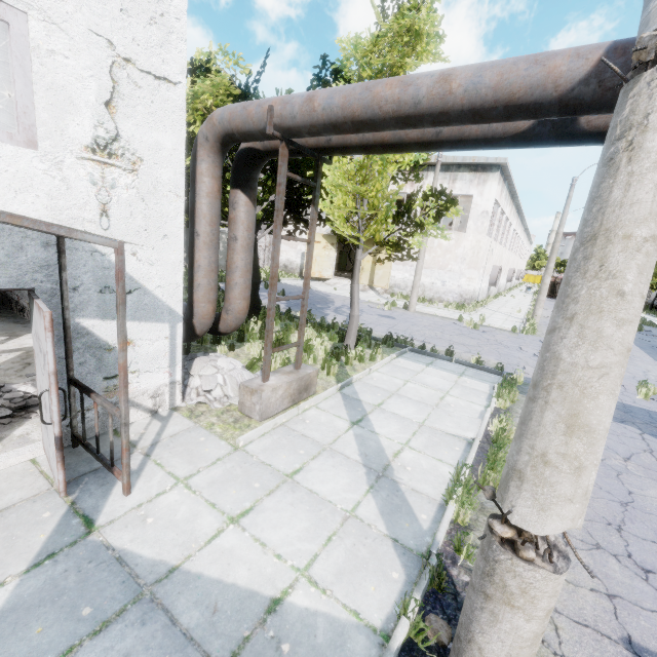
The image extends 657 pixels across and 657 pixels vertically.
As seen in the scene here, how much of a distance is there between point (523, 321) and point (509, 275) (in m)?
27.8

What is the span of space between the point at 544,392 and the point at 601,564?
3.44m

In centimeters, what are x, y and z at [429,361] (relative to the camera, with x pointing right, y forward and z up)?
(330, 1073, -109)

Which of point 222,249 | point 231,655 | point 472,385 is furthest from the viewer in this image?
point 222,249

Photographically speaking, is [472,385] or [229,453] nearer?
[229,453]

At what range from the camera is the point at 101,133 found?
4227mm

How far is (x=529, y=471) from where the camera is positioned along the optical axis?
217 centimetres

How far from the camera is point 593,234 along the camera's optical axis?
2.06 meters

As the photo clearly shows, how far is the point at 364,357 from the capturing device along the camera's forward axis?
383 inches

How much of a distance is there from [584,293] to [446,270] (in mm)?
24223

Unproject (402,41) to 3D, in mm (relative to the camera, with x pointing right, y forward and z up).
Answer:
(1894, 8359, 7301)

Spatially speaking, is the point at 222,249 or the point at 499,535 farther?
the point at 222,249

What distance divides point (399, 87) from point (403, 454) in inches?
208

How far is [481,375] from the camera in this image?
10070 mm

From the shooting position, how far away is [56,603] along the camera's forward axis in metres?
2.82

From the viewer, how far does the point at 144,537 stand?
351cm

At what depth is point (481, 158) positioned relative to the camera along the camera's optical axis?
72.1 ft

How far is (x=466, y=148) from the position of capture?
4.70 metres

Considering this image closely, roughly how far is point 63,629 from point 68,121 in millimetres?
5157

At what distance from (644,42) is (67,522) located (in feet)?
20.4

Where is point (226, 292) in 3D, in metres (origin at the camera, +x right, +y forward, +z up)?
(-2.33, 7.50, 0.83)

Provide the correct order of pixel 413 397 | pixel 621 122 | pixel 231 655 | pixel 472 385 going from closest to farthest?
1. pixel 621 122
2. pixel 231 655
3. pixel 413 397
4. pixel 472 385

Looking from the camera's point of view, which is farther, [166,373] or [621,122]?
[166,373]
